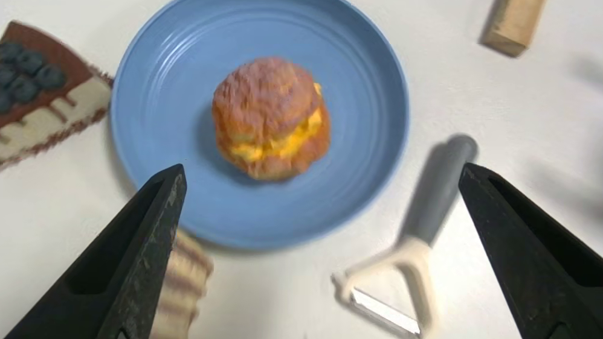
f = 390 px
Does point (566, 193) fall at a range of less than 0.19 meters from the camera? No.
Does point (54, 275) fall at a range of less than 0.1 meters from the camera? No.
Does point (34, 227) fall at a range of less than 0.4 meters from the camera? Yes.
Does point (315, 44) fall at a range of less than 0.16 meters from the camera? No.
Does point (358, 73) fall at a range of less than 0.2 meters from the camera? No.
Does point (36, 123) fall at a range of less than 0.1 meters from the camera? No.
